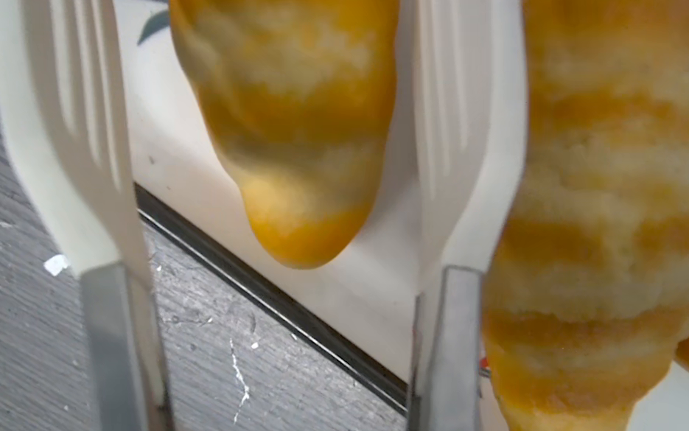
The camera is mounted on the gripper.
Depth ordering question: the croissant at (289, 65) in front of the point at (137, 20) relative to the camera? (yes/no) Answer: yes
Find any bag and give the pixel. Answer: I'd need a view that shows the bag, and this one doesn't.
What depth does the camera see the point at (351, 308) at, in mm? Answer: It's roughly 164 millimeters from the lens.
